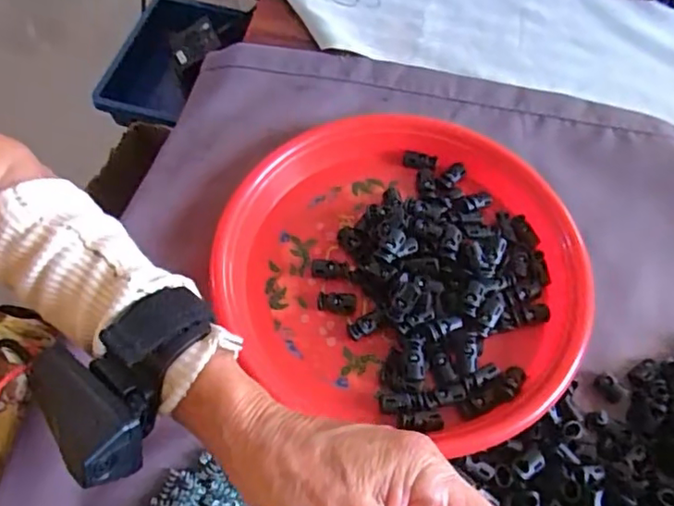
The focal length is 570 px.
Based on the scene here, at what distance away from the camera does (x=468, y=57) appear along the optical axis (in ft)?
1.741

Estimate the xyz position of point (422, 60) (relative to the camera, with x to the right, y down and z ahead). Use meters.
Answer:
(0.078, -0.174, 0.525)

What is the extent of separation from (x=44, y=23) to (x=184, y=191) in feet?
5.769

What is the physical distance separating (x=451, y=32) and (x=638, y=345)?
0.321 metres

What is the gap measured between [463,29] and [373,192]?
21.1 cm

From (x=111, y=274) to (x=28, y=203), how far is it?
0.059 meters

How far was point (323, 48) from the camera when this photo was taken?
1.716ft

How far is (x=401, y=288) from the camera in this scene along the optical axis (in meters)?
0.385

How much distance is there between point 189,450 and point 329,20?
0.402 metres

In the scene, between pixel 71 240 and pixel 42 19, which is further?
pixel 42 19

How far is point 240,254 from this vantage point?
16.41 inches

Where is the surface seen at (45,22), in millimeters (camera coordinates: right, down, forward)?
(-940, -743, 1837)

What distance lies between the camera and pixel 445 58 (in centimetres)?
52.7

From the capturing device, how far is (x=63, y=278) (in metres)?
0.286

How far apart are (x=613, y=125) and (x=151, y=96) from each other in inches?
26.85

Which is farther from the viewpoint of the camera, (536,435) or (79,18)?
(79,18)

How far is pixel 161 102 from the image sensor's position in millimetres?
899

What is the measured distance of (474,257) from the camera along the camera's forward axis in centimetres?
40.3

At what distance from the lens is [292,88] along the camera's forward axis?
0.509 m

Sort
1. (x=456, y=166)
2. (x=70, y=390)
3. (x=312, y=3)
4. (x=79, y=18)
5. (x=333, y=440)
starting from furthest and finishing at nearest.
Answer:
(x=79, y=18) → (x=312, y=3) → (x=456, y=166) → (x=70, y=390) → (x=333, y=440)

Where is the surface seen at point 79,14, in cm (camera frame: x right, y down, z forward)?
(-82.3, -76.1, 182.0)

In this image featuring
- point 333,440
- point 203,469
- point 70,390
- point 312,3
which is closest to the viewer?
point 333,440

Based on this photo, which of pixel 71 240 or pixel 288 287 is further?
pixel 288 287
